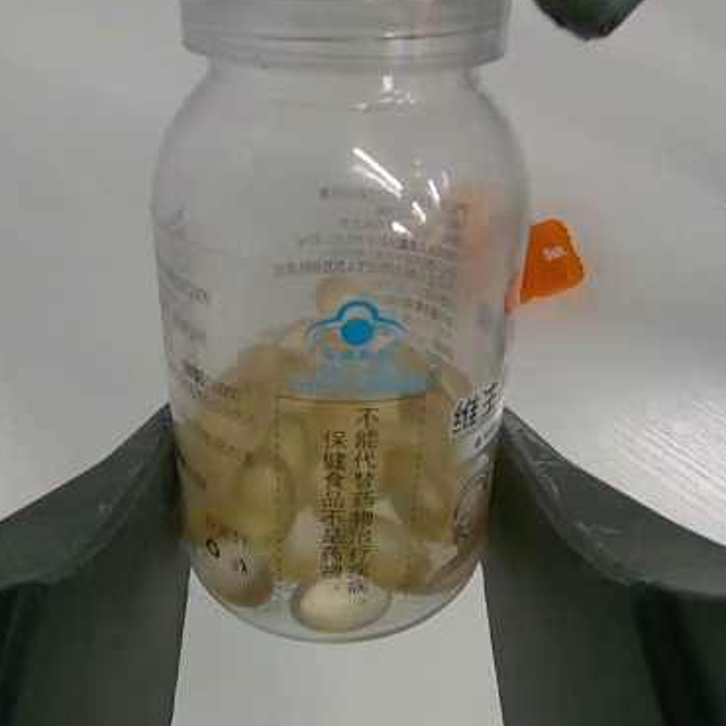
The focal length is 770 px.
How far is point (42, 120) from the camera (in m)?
0.521
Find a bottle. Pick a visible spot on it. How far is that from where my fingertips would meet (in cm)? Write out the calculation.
Where the fingertips would meet: pixel (344, 417), depth ≈ 14.9 cm
Bottle: pixel (340, 216), depth ≈ 8.4 cm
Ahead = object depth - fingertip depth = 8.4 - 14.9 = -6.5 cm
Right of the fingertips ≈ 0.0 cm
Down from the fingertips ≈ -3.0 cm
Straight-line distance = √(ahead² + right² + down²) = √((-6.5)² + 0.0² + (-3.0)²) = 7.2 cm
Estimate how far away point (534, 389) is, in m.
0.434
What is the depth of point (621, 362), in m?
0.433
